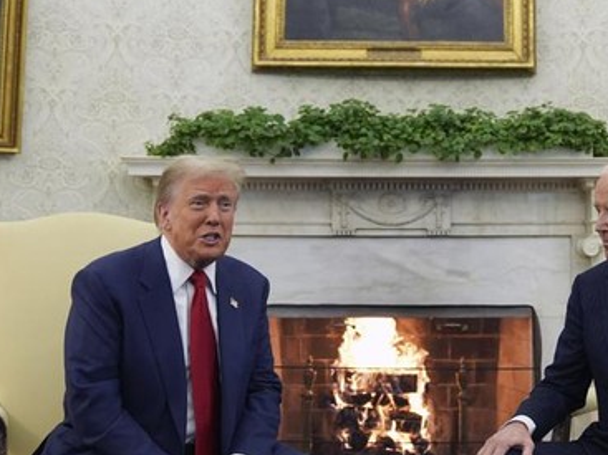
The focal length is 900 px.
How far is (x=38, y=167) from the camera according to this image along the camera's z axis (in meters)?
4.86

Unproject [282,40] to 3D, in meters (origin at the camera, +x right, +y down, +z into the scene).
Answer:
(-0.12, -1.05, 4.99)

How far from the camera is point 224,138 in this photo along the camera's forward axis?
462cm

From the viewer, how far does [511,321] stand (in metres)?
4.63

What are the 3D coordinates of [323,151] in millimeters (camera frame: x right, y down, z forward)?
(105, -393, 4607)

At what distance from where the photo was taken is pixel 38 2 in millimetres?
4935

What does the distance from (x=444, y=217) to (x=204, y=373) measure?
8.15ft

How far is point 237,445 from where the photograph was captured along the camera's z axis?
7.92 ft

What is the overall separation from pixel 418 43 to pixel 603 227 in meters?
2.69

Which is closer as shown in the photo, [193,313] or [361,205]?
[193,313]

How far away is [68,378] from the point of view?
2381mm

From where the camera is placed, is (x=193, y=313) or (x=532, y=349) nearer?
(x=193, y=313)

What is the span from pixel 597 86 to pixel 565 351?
8.59ft

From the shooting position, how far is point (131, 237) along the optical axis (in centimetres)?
306

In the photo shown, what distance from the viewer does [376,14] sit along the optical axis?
5012 millimetres

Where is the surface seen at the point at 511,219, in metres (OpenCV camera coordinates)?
(1.09, -0.04, 4.64)

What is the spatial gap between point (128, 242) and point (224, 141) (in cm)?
165

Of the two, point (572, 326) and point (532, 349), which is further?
point (532, 349)

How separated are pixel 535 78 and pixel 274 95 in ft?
4.84

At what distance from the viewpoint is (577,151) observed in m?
4.51

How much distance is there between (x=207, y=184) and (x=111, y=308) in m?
0.41
